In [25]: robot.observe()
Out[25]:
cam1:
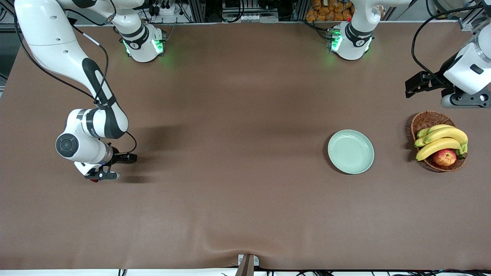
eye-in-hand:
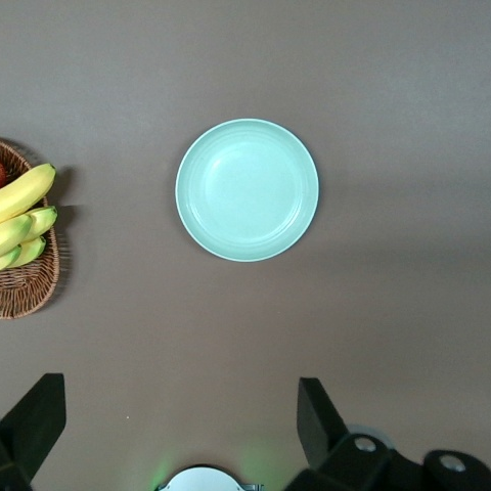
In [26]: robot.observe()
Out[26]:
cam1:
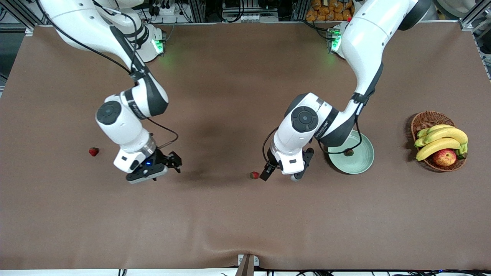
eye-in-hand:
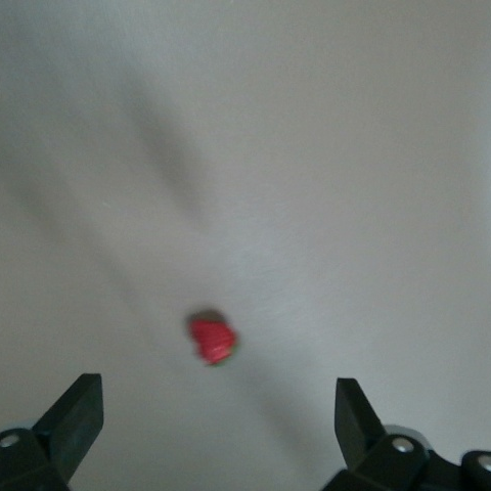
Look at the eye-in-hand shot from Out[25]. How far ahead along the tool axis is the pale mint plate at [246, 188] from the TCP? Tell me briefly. Close to 41.8 centimeters.
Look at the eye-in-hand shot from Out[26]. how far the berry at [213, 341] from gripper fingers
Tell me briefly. Around 11.5 centimeters to the berry at [213, 341].
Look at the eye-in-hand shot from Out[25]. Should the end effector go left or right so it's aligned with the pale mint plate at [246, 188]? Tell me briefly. Confirmed: right.
